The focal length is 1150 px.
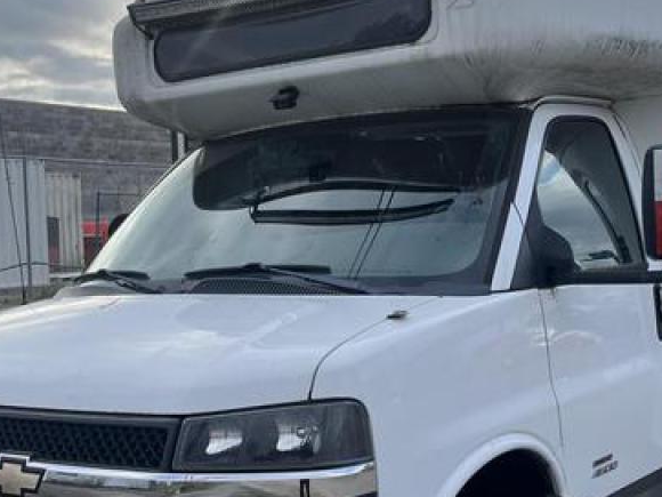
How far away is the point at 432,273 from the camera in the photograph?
361 centimetres

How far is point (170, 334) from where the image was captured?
127 inches

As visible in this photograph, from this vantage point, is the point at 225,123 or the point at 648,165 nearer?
the point at 648,165

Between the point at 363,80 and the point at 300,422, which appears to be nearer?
the point at 300,422

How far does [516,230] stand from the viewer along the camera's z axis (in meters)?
3.70

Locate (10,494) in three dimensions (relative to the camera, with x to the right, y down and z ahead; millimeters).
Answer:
(-878, 674, 3138)

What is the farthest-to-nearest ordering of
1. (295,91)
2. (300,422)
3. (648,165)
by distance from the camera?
(295,91)
(648,165)
(300,422)

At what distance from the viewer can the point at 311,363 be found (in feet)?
9.51

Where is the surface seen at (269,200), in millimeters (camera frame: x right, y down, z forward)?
(-224, -175, 4227)

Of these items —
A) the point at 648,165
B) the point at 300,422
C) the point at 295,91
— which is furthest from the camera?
the point at 295,91

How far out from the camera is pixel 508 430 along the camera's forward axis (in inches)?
135

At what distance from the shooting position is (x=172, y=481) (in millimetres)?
2852

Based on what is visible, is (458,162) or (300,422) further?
(458,162)

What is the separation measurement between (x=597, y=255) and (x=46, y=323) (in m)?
1.94

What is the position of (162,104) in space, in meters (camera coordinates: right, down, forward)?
(-0.70, -0.59, 4.78)

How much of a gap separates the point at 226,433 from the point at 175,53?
90.6 inches

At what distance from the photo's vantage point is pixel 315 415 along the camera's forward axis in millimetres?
2864

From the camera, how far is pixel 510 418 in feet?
11.3

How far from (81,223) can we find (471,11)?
21101 mm

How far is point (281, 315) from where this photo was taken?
130 inches

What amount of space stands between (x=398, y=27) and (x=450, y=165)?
1.67 ft

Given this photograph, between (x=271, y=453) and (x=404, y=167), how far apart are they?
57.9 inches

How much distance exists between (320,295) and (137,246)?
1173mm
